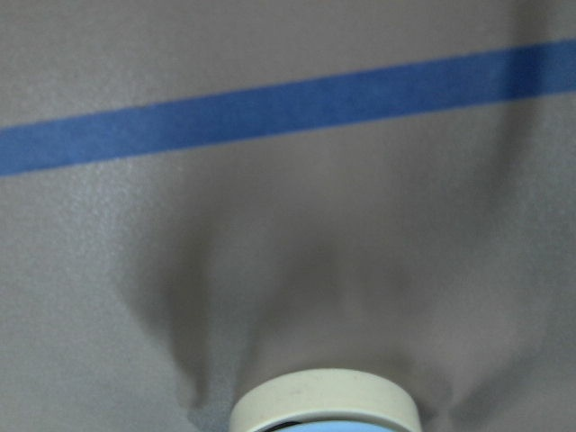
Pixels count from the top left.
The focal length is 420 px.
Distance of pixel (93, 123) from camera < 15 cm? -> Yep
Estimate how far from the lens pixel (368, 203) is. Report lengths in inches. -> Approx. 4 in
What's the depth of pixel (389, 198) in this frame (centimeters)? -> Approx. 10 cm
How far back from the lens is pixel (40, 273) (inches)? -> Approx. 4 in
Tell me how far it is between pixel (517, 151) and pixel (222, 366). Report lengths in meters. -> Approx. 0.11 m
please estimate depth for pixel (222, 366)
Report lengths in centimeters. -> Approx. 14 cm
